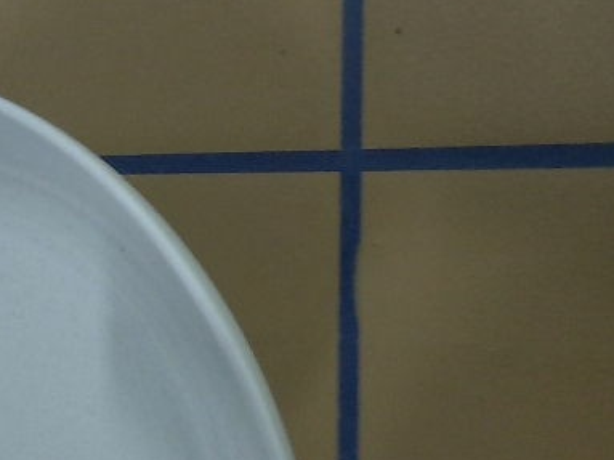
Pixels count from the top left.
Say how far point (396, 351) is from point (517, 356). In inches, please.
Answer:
1.9 in
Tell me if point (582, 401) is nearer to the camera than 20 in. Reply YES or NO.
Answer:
YES
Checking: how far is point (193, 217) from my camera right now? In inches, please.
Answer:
14.1 in
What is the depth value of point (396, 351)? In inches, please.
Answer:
13.0 in
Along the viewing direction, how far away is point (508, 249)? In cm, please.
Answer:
31.9 cm
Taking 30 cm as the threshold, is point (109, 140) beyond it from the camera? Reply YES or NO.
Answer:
YES
